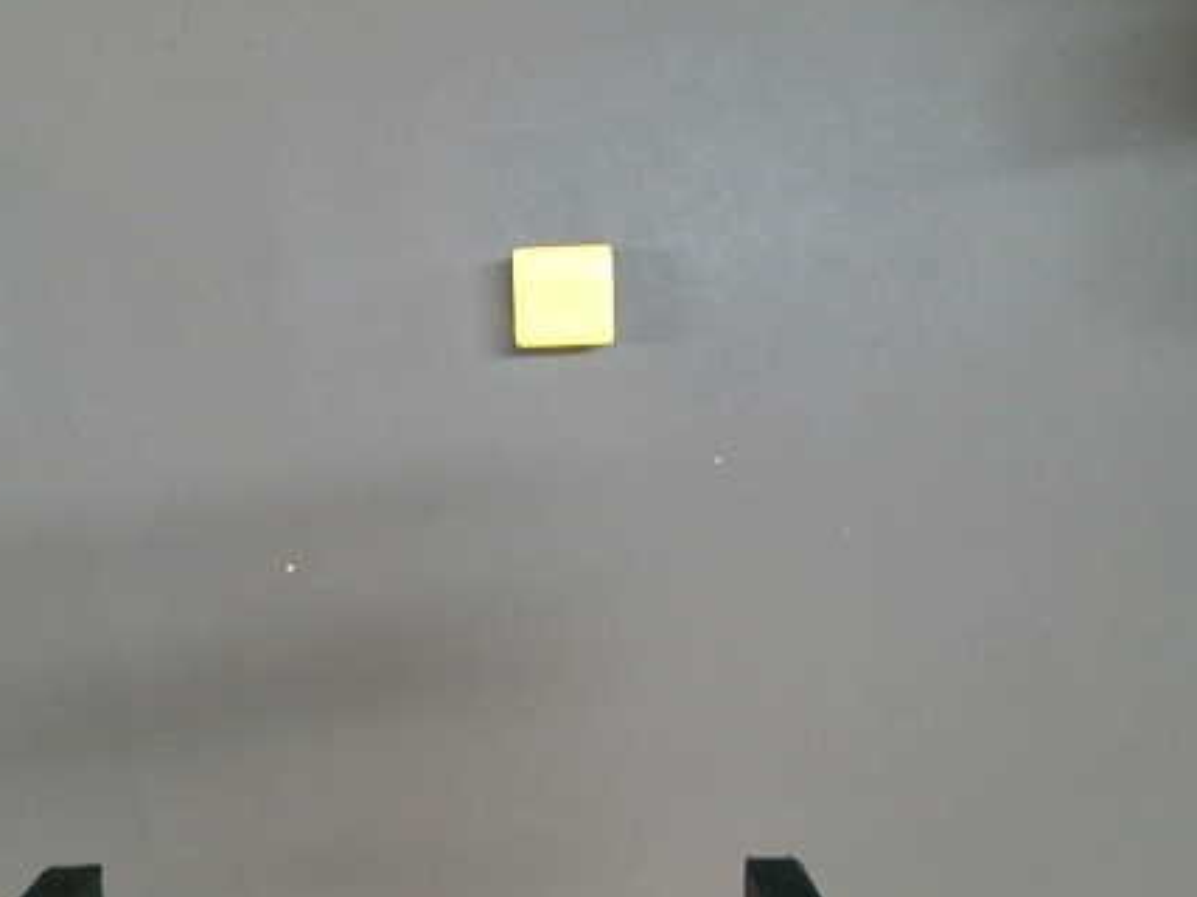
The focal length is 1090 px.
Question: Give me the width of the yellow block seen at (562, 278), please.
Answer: around 4.9 cm

